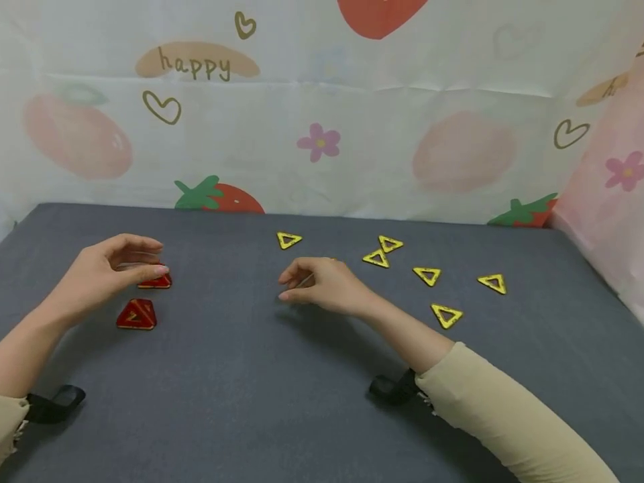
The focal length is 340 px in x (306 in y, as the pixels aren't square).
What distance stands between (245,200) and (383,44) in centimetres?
35.0

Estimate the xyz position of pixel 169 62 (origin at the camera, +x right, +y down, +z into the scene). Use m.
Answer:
(-0.200, -0.260, 0.442)

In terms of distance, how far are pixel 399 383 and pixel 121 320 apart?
1.177ft

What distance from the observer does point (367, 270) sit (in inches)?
22.41

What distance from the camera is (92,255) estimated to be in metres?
0.359

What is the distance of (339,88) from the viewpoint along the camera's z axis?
0.489 m

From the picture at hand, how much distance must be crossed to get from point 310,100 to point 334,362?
0.408 meters

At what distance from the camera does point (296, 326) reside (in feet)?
1.590

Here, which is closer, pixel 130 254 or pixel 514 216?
pixel 130 254

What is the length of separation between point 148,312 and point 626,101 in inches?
31.21

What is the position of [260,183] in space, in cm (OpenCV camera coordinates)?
(-11.1, -11.5, 61.0)

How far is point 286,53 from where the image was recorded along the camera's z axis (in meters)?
0.445

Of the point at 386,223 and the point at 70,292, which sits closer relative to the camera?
the point at 70,292

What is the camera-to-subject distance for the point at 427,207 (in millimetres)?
665

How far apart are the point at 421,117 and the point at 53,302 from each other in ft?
1.749

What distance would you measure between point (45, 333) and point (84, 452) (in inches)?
5.72

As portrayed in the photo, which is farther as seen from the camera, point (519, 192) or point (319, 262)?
point (519, 192)

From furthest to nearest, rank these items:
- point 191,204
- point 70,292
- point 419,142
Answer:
point 191,204 → point 419,142 → point 70,292

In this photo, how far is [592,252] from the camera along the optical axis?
2.078 feet

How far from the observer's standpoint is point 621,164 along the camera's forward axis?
23.59 inches

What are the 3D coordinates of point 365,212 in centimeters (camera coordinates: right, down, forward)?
(8.4, -6.1, 67.1)

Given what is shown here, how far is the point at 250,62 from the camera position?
1.474ft

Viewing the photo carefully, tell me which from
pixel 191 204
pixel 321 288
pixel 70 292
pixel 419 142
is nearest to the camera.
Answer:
pixel 70 292
